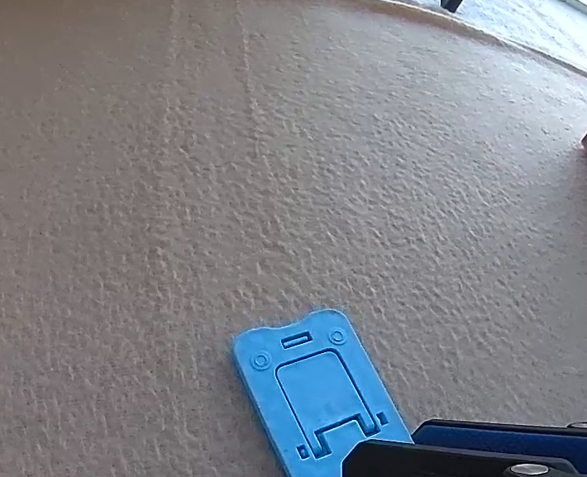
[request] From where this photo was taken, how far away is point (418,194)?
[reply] 19.7 cm
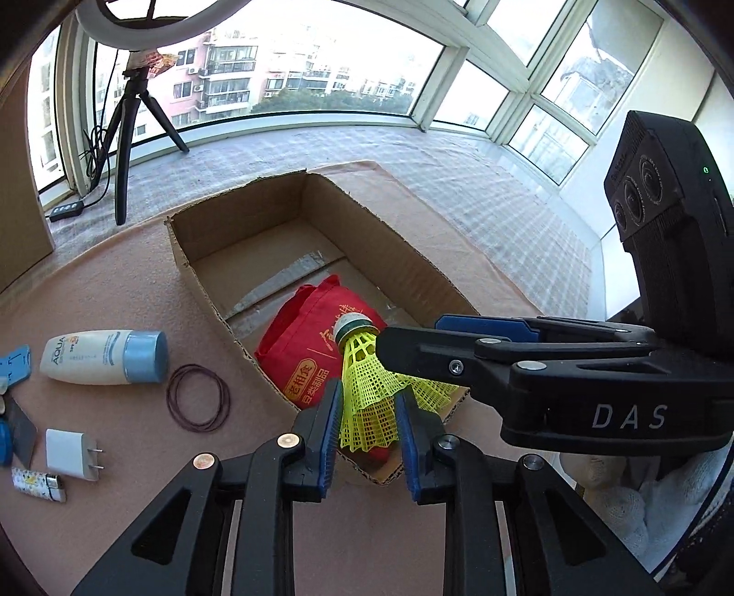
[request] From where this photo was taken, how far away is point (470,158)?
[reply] 75.1 cm
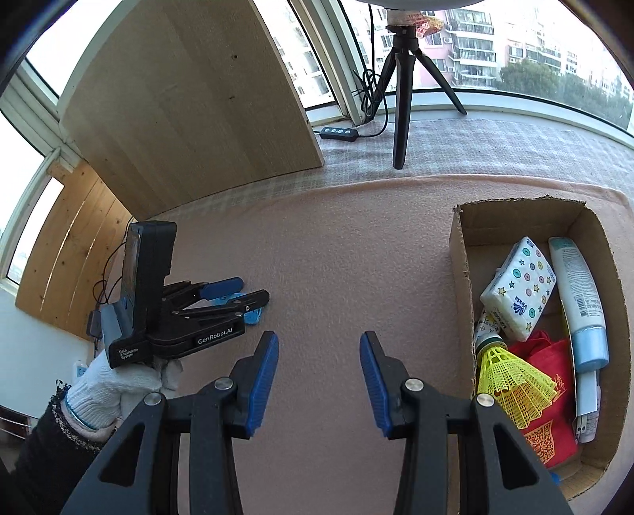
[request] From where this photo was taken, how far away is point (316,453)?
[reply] 18.8 cm
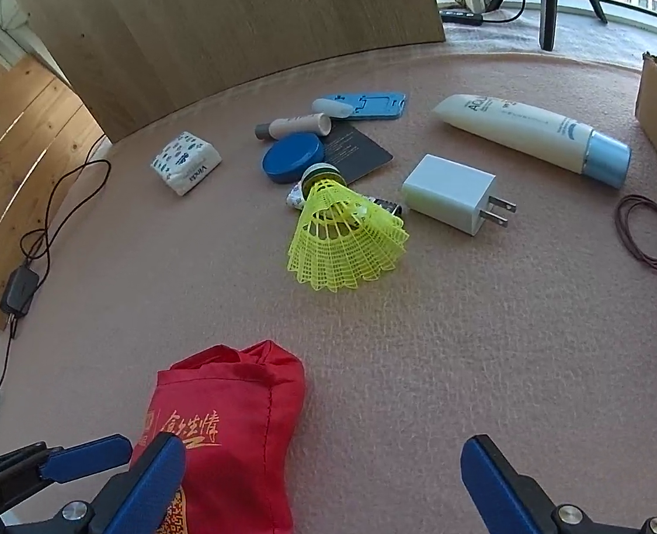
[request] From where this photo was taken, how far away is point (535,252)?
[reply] 17.8 cm
